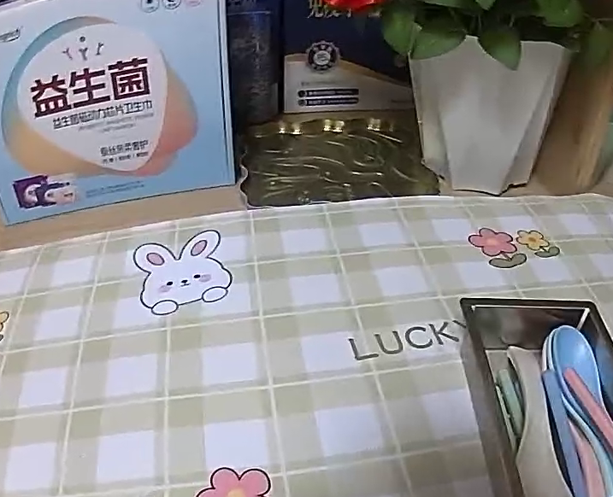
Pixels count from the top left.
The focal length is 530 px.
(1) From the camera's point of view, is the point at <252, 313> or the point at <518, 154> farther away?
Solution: The point at <518, 154> is further.
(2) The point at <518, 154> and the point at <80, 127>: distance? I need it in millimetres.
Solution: Somewhere around 444 millimeters.
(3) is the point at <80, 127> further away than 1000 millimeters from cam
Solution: No
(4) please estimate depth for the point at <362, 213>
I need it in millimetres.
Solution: I'd say 468 millimeters.
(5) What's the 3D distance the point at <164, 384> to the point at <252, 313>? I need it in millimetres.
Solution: Close to 82 millimeters.
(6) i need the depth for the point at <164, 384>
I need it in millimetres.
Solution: 316 millimeters or so.
